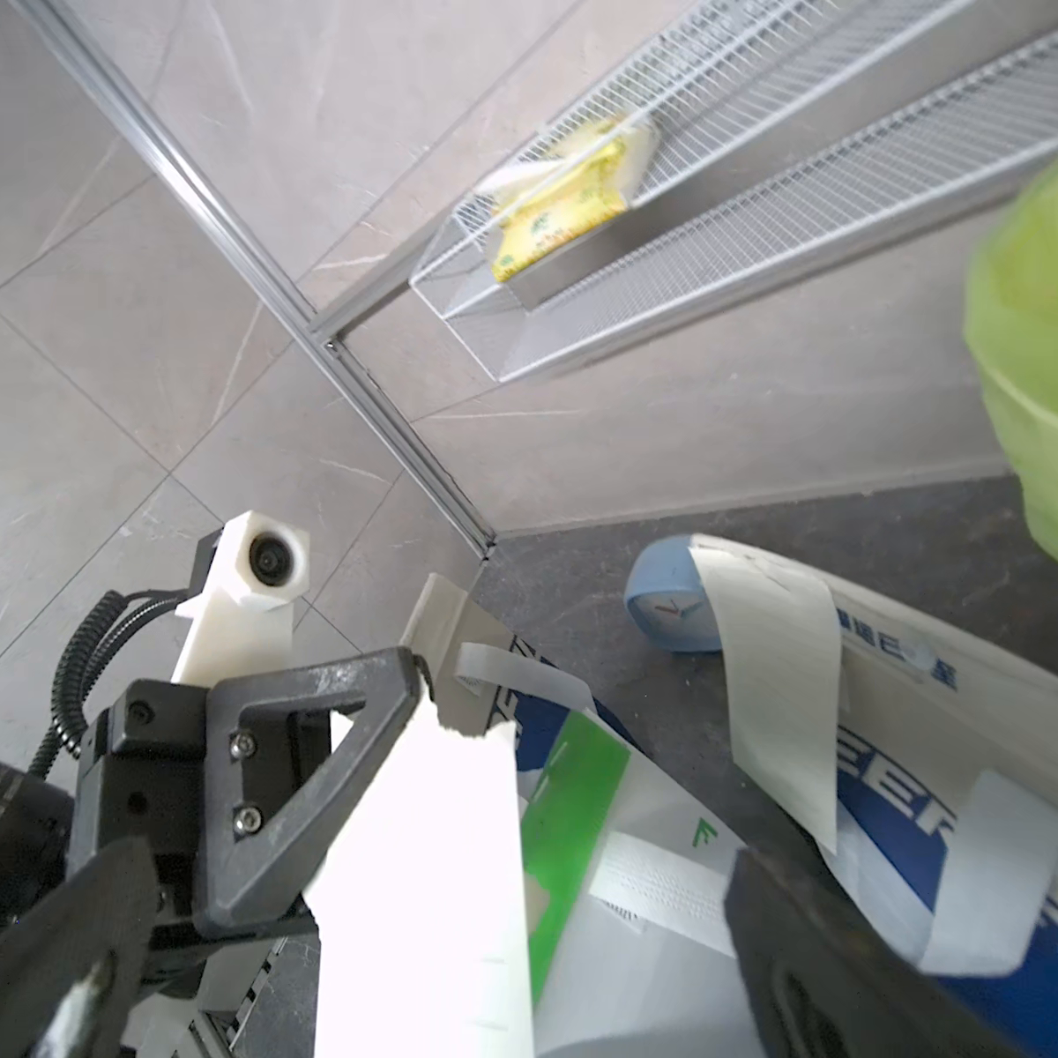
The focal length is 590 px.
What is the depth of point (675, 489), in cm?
74.9
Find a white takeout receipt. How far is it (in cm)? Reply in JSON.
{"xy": [420, 869], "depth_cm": 13.6}
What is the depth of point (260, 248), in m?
0.815
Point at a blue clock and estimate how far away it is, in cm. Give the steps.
Pixel: (668, 600)
Endpoints: (650, 544), (682, 653)
Apparent size = √((682 - 650)² + (653 - 544)²) = 114 px
Real size ≈ 10.7 cm
Distance from the camera = focal length · real size / apparent size = 590 · 10.7 / 114 = 55.4 cm
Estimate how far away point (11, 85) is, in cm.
68.3
